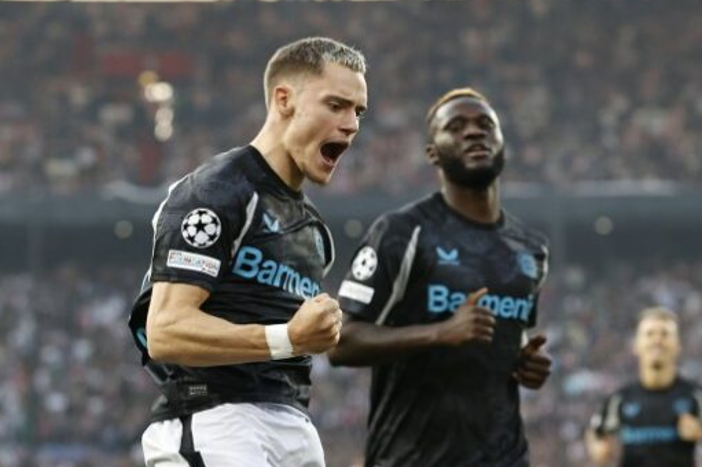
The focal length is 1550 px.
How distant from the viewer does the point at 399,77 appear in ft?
122

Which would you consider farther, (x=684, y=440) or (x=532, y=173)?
(x=532, y=173)

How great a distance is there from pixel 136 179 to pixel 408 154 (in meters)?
6.20

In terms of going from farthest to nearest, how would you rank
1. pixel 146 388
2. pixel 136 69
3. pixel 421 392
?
pixel 136 69 → pixel 146 388 → pixel 421 392

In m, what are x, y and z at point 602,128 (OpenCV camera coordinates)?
(5.64, -2.36, 34.80)

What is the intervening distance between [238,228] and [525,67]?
106 ft

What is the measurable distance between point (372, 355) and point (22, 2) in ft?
110

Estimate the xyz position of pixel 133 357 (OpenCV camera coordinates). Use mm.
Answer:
(-4352, 2493, 31089)

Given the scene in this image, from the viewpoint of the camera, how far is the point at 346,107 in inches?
197

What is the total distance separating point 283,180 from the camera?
500 cm

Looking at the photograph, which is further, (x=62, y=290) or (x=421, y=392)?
(x=62, y=290)

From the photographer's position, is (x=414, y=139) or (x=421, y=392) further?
(x=414, y=139)

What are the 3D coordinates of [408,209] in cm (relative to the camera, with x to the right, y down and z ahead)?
(26, -11, 688)

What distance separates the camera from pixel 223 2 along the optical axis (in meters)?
38.8

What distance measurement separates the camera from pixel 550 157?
3386 cm

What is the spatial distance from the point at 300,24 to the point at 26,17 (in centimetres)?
673

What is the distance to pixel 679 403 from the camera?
11.2 m

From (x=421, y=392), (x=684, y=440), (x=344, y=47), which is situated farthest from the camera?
(x=684, y=440)

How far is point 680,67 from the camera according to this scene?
3679cm

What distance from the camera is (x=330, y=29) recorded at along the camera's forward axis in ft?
124

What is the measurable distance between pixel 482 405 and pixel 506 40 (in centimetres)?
3120

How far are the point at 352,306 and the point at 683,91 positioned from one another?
30756 mm

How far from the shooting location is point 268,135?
507cm
